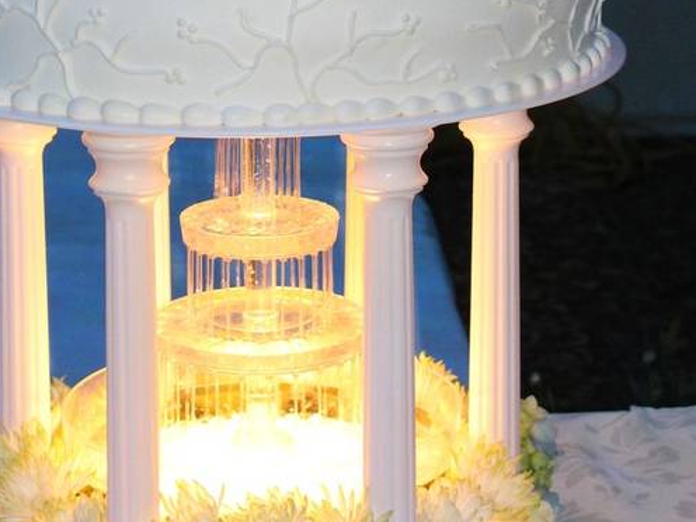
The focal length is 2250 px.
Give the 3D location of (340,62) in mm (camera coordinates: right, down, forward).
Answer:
(-10, -244, 2761)

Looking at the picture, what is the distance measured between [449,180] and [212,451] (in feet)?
11.5

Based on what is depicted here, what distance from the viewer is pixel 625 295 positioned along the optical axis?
5.95m

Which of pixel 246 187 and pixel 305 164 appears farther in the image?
pixel 305 164

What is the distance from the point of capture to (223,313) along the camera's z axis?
3309mm

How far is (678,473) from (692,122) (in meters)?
3.41

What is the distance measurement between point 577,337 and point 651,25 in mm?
1789

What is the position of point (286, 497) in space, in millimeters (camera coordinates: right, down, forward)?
(-83, 321, 3051)

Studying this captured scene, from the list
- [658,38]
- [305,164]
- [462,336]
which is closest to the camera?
[462,336]

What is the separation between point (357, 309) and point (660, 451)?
88cm

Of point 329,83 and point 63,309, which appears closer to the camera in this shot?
point 329,83

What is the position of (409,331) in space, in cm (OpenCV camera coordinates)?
(8, 9, 301)

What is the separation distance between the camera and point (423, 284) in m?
5.14

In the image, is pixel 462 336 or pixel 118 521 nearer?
pixel 118 521

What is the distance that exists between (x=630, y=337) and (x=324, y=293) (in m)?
2.39

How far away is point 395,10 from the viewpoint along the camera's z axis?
109 inches

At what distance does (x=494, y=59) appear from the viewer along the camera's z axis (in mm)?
2878

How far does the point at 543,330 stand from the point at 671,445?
1.62 metres

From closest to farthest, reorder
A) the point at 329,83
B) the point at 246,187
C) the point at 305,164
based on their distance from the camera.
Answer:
the point at 329,83
the point at 246,187
the point at 305,164

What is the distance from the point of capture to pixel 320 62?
275 centimetres

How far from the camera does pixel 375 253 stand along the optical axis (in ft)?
9.67

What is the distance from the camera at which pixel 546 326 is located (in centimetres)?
568

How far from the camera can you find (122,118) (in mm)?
2758
